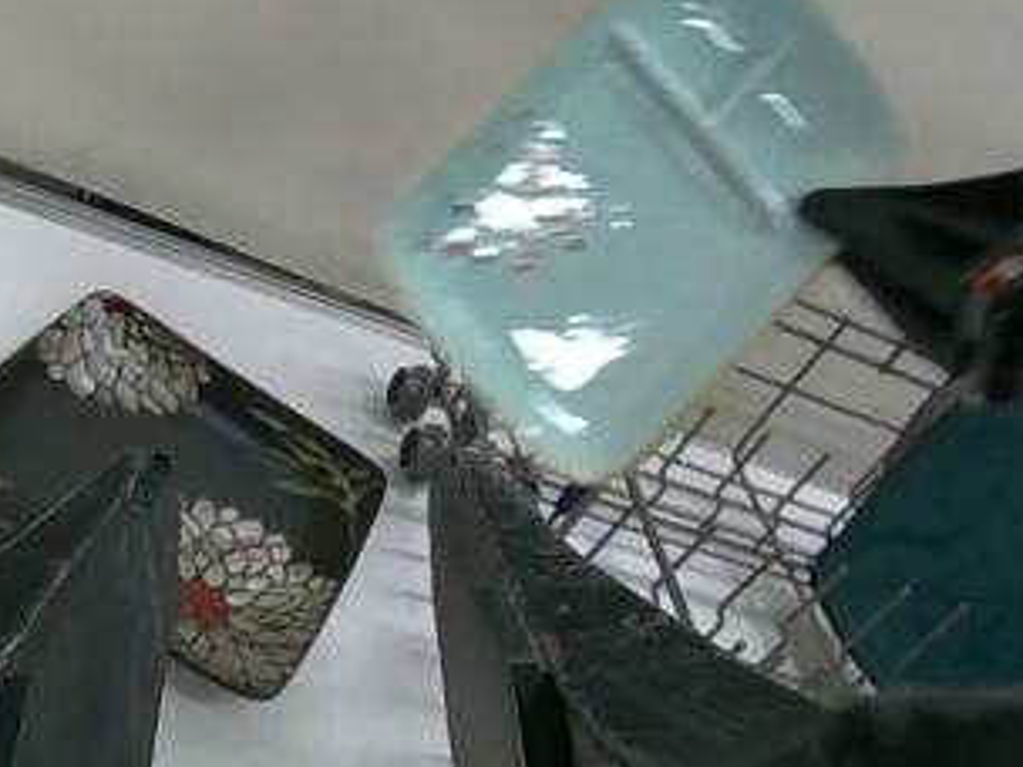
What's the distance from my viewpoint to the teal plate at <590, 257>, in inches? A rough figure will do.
19 in

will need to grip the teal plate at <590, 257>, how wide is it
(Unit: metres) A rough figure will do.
0.13 m

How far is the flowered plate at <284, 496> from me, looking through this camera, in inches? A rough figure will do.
26 in

